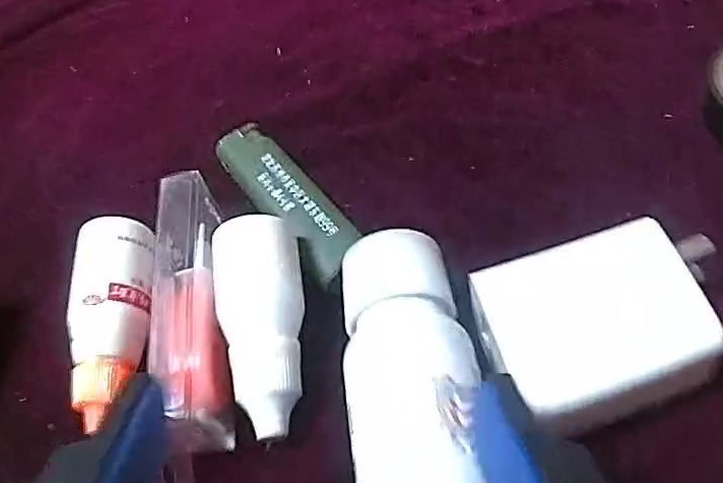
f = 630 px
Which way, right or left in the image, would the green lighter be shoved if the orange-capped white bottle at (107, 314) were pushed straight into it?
right
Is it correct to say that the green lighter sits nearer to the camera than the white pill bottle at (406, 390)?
no
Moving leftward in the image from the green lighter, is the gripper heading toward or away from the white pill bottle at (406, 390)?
away from
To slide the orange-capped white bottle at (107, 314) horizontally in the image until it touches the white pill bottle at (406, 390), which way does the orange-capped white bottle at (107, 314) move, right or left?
right
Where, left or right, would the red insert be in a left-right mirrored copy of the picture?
right
